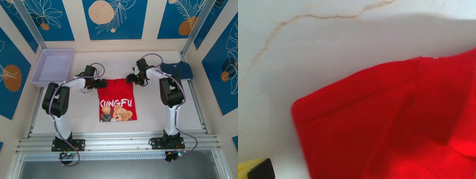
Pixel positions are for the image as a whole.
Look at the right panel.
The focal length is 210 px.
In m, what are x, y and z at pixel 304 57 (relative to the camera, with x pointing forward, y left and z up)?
(0.107, 0.026, 0.016)

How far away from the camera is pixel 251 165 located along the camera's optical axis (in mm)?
85

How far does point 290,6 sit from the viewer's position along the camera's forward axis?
105 millimetres

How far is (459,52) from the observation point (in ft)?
0.433

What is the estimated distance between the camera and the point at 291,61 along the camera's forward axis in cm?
10.5

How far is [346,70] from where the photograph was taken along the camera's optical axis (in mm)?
113

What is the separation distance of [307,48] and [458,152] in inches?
4.20

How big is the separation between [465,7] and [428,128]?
85 millimetres

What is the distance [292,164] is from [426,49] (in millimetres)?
100

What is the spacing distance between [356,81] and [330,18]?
0.036 m

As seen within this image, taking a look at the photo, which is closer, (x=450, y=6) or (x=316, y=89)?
(x=316, y=89)

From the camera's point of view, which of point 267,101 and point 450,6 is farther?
point 450,6

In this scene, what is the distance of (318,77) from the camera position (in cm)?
10.9

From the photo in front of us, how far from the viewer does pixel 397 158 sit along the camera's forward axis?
114mm

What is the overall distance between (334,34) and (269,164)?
0.070m

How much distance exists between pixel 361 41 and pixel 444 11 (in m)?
0.060

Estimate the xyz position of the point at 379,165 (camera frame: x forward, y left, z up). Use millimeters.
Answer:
(112, -12, -41)

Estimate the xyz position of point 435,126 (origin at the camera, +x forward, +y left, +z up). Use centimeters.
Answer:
(11.3, -4.3, -2.0)

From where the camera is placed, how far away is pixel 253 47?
0.101m

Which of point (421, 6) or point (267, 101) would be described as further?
point (421, 6)

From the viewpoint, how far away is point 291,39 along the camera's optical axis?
0.105 meters
